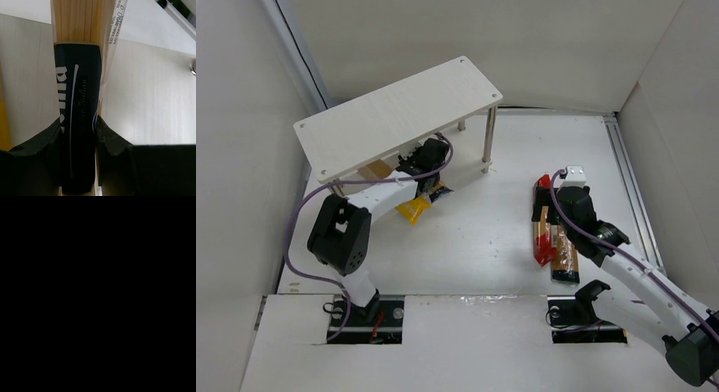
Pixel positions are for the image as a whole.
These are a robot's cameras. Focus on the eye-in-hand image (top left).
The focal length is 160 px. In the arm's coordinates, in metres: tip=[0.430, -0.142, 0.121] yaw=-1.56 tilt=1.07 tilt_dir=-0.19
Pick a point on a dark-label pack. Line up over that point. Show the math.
Dark-label pack: at (77, 73)
Where the gripper would land: (70, 118)
Gap right in the picture ≈ -0.018 m, after correcting for the viewing angle (in raw pixels, the point is right of the landing spot)
Gap up in the picture ≈ 0.024 m
Picture right, in the arm's axes = (cos(yaw), sin(yaw)) = (cos(-1.56), sin(-1.56)) = (0.011, -1.000)
Picture up, in the arm's axes = (-sin(yaw), cos(yaw)) = (1.000, 0.011)
Move = gap right × picture right + gap up × picture up = -0.018 × (0.011, -1.000) + 0.024 × (1.000, 0.011) = (0.024, 0.018) m
Target = tip + move = (0.430, -0.142) + (0.024, 0.018) = (0.454, -0.124) m
Distance to move = √(0.024² + 0.018²) = 0.030 m
Lined up already (within 0.02 m)? 0.030 ≥ 0.02, so no
